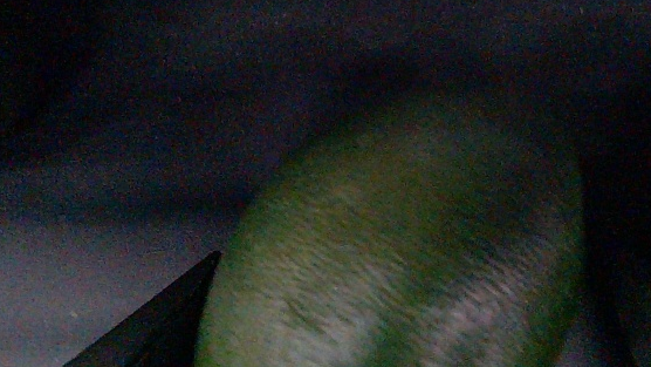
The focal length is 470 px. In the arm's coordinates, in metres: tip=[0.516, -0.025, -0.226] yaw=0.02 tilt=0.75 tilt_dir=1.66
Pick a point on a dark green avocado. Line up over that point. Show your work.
Dark green avocado: at (396, 283)
Where the gripper would land: (409, 264)
Gap right in the image: about -0.002 m
Gap up in the image: about -0.003 m
Image right, in the arm's axes = (cos(yaw), sin(yaw)) = (cos(0.02), sin(0.02)) = (1.000, 0.020)
Image up, in the arm's axes = (-sin(yaw), cos(yaw)) = (-0.020, 1.000)
Move = gap right * image right + gap up * image up = -0.002 * (1.000, 0.020) + (-0.003) * (-0.020, 1.000) = (-0.002, -0.003) m
Target = tip + move = (0.516, -0.025) + (-0.002, -0.003) = (0.514, -0.028) m
Length of the move = sqrt((-0.002)^2 + (-0.003)^2) = 0.004 m
Lined up before moving (within 0.02 m)? 0.004 < 0.02, so yes
